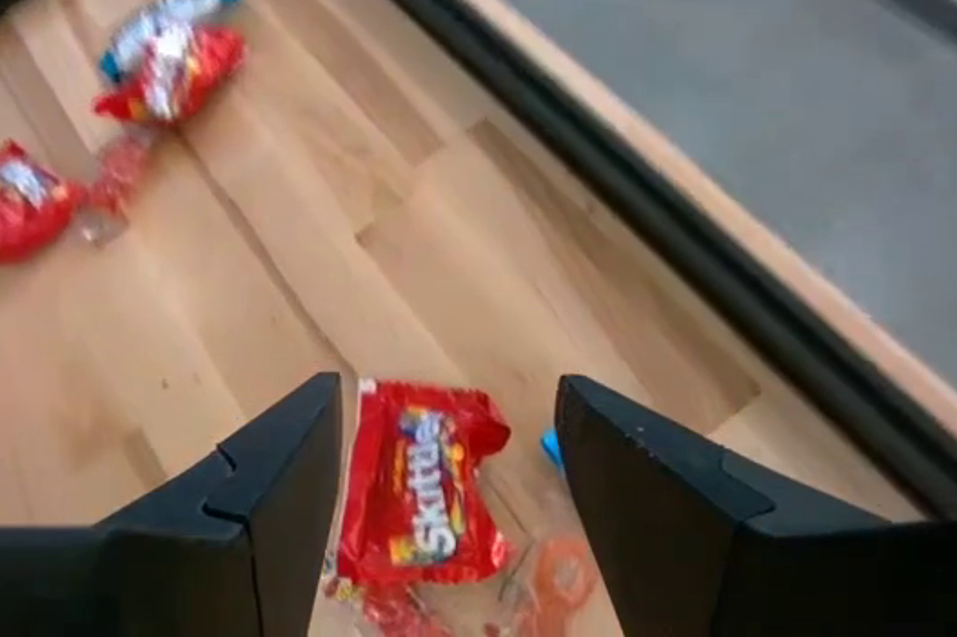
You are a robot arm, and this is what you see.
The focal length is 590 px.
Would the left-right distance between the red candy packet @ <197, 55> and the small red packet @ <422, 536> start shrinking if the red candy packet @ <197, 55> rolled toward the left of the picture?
no
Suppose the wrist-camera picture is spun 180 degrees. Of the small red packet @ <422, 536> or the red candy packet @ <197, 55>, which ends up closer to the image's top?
the small red packet
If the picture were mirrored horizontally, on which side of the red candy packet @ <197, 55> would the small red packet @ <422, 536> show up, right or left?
left
